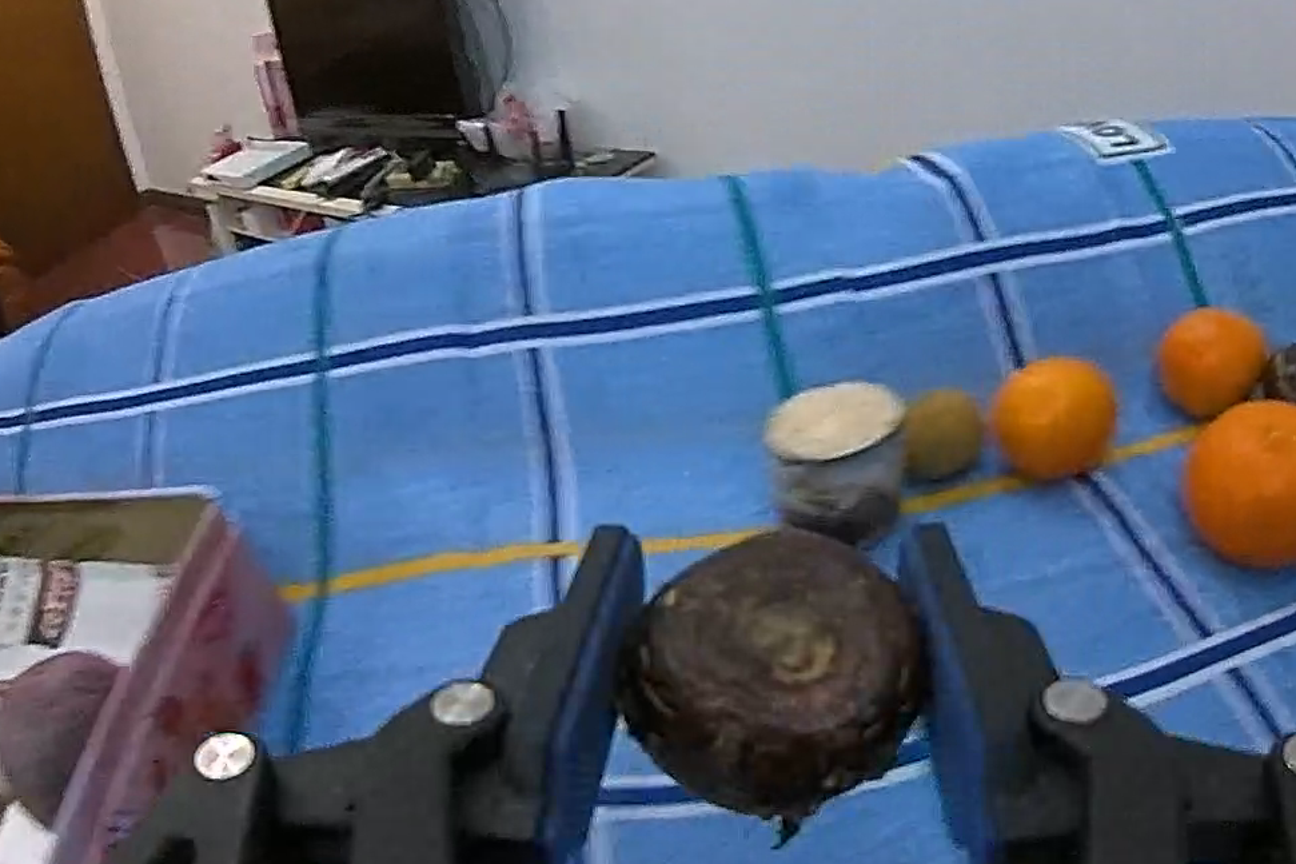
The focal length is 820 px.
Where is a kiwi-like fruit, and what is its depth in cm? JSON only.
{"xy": [942, 432], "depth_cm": 23.4}
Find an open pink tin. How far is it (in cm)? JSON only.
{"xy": [166, 672], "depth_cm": 14.3}
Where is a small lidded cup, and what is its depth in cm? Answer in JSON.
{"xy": [836, 458], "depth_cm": 20.2}
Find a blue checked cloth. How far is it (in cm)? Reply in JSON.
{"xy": [526, 365], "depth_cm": 26.0}
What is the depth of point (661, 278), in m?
0.271
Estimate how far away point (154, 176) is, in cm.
321.6
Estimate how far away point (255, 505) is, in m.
0.234
